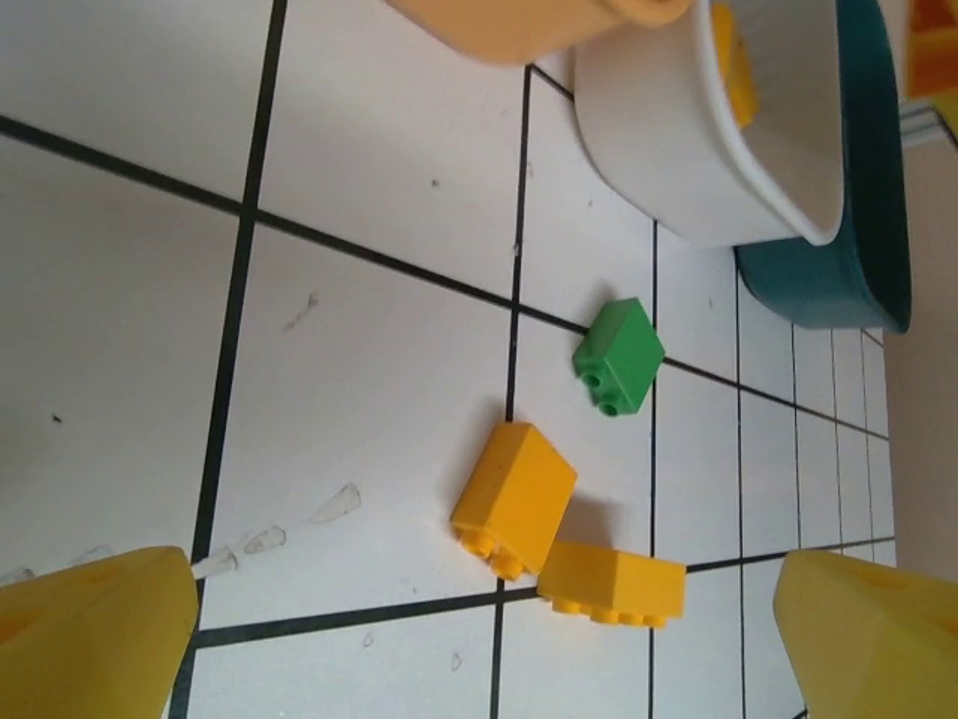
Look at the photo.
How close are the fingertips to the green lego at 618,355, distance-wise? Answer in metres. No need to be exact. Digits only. 0.15
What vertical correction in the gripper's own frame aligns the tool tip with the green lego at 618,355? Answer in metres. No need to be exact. down 0.03
